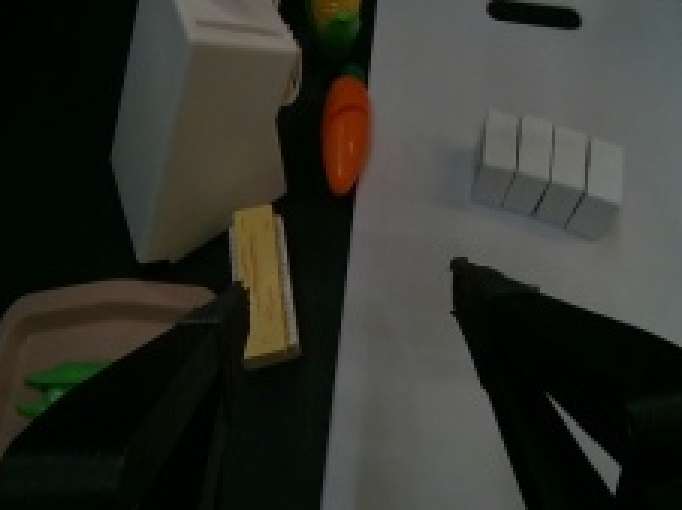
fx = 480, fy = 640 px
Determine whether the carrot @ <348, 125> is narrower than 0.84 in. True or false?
False
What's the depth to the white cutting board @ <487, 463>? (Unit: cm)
The camera is 27.2 cm from the white cutting board @ <487, 463>.
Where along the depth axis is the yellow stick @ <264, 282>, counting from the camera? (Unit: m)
Somewhere near 0.282 m.
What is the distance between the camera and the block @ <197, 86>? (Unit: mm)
Depth: 241 mm.
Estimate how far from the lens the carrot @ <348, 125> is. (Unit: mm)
Maybe 328 mm.
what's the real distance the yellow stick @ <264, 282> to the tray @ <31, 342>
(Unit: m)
That's roughly 0.155 m.
